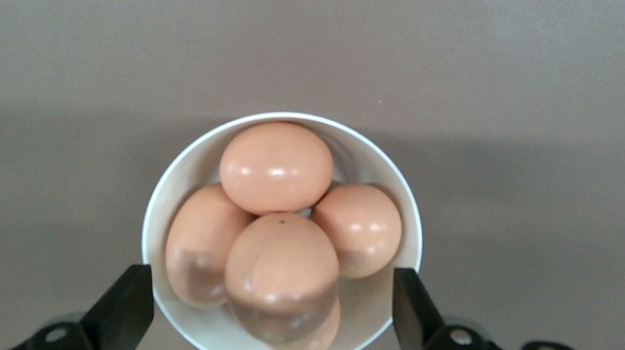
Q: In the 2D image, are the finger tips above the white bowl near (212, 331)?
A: yes
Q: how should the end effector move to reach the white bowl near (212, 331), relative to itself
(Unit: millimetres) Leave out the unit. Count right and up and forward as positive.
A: -30, -35, 17
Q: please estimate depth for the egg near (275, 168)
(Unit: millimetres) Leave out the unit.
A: 167
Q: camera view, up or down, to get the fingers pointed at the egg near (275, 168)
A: up
